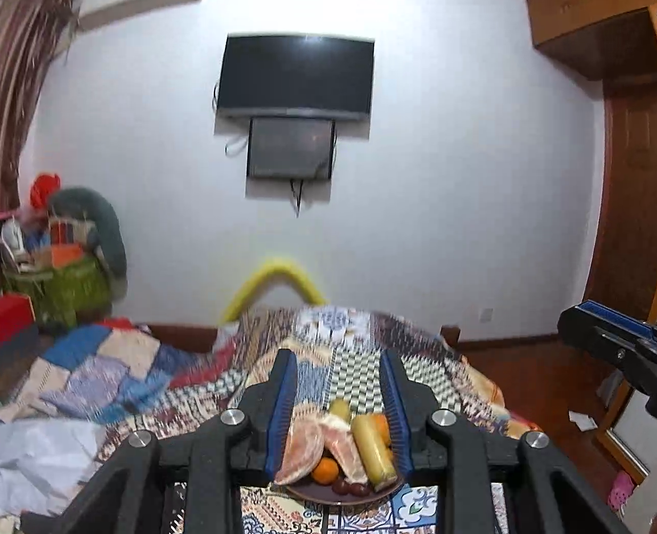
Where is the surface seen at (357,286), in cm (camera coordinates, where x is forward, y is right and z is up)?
(164.9, 15.4, -10.0)

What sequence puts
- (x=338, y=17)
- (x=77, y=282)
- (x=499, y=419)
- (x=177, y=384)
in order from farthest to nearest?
(x=338, y=17)
(x=77, y=282)
(x=177, y=384)
(x=499, y=419)

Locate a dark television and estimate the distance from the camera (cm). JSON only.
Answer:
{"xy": [295, 76], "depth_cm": 127.0}

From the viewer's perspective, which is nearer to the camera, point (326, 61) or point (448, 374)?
point (448, 374)

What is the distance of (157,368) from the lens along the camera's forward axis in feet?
2.780

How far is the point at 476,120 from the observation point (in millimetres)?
1451

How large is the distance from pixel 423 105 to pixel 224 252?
4.149ft

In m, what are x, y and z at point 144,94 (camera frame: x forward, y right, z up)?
(1.266, -0.970, 0.914)

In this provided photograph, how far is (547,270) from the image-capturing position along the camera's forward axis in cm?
174.6

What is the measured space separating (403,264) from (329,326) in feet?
3.209

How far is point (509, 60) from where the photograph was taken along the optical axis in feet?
4.439

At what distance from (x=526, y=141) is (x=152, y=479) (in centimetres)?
204.5

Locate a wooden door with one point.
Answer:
[641, 194]

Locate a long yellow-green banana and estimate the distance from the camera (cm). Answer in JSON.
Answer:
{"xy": [372, 448], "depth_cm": 35.1}

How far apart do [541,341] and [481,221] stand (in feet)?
3.678

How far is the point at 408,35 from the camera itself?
4.271 ft

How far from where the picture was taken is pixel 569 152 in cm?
152.8

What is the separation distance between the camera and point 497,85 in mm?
1398

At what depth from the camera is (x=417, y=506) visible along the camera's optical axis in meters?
0.302

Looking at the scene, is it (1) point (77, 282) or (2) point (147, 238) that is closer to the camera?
(1) point (77, 282)
